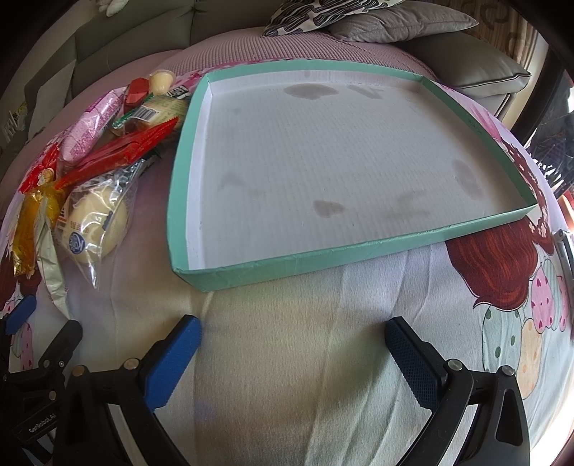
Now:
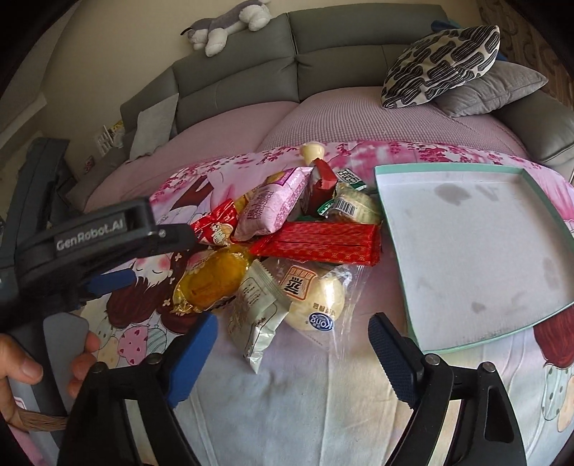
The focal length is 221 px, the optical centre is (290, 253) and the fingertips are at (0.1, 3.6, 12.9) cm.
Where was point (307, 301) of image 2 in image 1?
[68, 221]
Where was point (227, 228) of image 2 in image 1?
[48, 172]
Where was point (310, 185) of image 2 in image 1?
[124, 105]
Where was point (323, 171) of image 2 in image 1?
[135, 86]
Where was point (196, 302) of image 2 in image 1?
[28, 258]
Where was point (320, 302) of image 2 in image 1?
[75, 219]
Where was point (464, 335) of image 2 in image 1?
[299, 250]
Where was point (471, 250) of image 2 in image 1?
[322, 138]
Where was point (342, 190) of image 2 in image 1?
[151, 100]
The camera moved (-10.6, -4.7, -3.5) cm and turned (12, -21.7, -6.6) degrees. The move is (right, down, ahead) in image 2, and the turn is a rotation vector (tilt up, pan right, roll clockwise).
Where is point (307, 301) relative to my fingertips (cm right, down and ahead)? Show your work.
In image 1: (68, 221)
Lens distortion: too large to triangulate
Estimated depth ≈ 16.3 cm
Right of the camera = (x − centre x) × depth ÷ focal length = (307 − 290) × 16.3 ÷ 221 = 1.3 cm
Down from the camera = (y − centre y) × depth ÷ focal length = (301 − 253) × 16.3 ÷ 221 = 3.5 cm
Offset = (right, down, depth) − fingertips = (1.3, 3.5, 16.3) − (0.1, 3.6, 12.9) = (1.2, -0.1, 3.4) cm
Is that point where the fingertips would close? no
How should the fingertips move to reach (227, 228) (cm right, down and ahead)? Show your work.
In image 1: (48, 172)
Lens distortion: too large to triangulate
Estimated depth ≈ 23.7 cm
Right of the camera ≈ -7.0 cm
Down from the camera ≈ -2.7 cm
Offset = (right, down, depth) − fingertips = (-7.0, -2.7, 23.7) − (0.1, 3.6, 12.9) = (-7.1, -6.3, 10.8) cm
Is that point where the fingertips would close? no
